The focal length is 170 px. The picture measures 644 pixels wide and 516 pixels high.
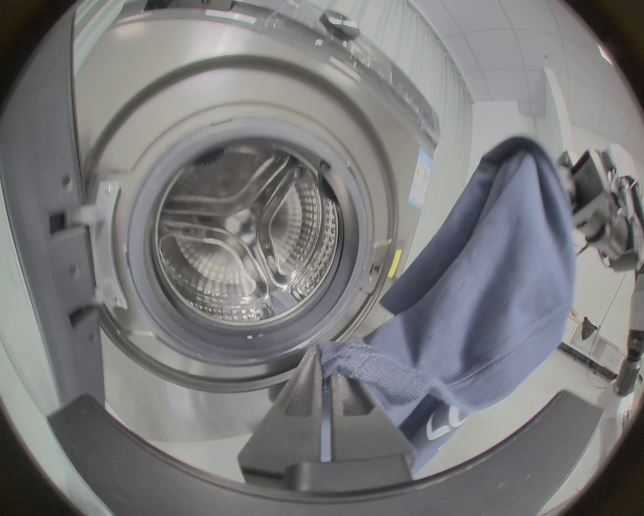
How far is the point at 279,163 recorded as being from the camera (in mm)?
435

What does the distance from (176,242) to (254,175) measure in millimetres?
268

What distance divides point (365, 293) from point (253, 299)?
36.2 cm

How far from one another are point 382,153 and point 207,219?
42.1cm

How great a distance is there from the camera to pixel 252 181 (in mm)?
413

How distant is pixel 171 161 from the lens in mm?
117

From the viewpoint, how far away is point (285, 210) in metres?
0.494

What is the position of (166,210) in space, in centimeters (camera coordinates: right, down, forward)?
(-37.8, -11.3, 33.0)

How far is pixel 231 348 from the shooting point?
0.221 meters

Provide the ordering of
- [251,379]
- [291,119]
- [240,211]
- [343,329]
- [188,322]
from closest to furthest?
[291,119] < [188,322] < [251,379] < [343,329] < [240,211]

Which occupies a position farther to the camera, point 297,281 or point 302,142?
point 297,281

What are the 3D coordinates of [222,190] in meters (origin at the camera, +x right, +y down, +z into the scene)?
(-0.246, -0.164, 0.383)

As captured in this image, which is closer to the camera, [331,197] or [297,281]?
[331,197]

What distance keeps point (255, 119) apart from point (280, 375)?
377 mm

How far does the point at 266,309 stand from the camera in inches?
20.02

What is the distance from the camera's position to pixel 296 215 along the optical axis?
521 millimetres

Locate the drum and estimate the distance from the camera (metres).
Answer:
(242, 235), 0.445 metres

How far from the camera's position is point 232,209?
1.346ft
